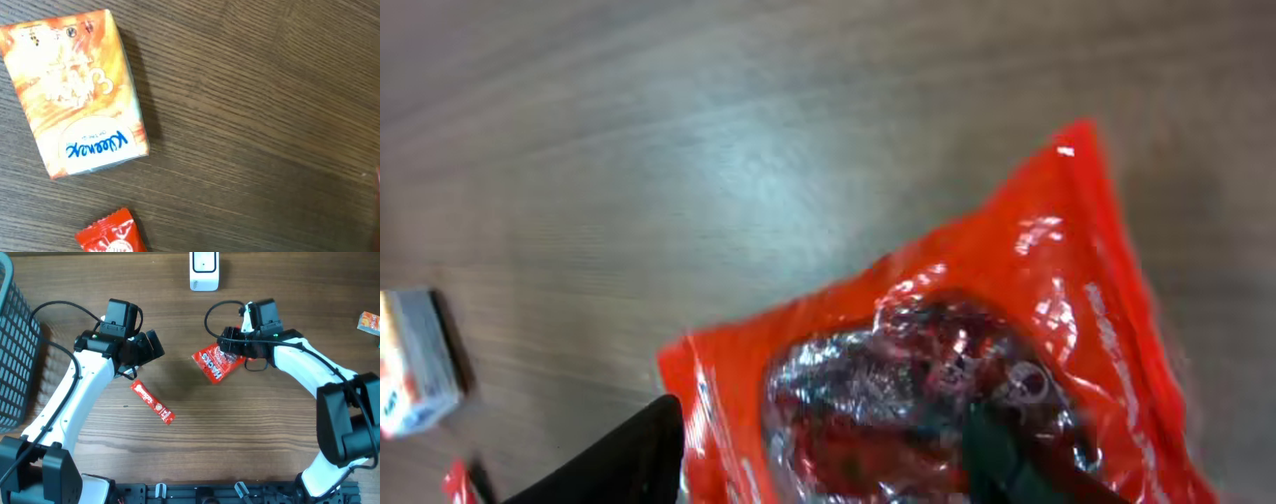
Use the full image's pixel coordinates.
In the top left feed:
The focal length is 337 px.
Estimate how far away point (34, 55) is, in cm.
15.4
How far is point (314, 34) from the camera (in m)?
0.21
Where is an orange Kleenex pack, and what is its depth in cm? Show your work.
Position in the image: (70, 91)
Edges: (52, 17), (97, 168)
Apparent size = √((97 − 52)² + (168 − 17)²) = 158 px
Physical size ≈ 7.4 cm
Distance from the camera = focal length × physical size / apparent size = 337 × 7.4 / 158 = 15.8 cm
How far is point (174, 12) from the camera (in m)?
0.19
